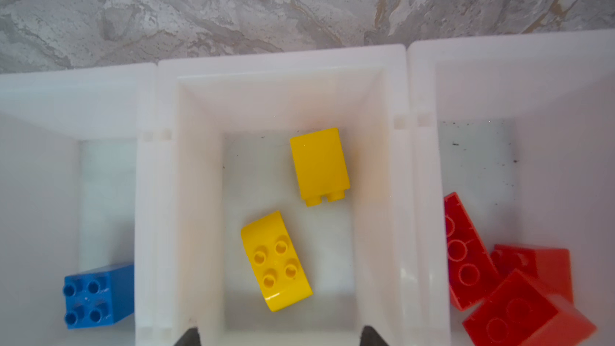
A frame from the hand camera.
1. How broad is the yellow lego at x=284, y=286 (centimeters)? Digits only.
3.1
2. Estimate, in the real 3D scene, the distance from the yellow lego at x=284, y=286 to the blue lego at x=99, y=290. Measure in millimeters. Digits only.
117
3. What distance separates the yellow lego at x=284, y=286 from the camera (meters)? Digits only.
0.167
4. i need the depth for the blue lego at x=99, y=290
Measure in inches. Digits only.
6.0
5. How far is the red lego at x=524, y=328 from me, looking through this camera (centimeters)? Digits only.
13.3
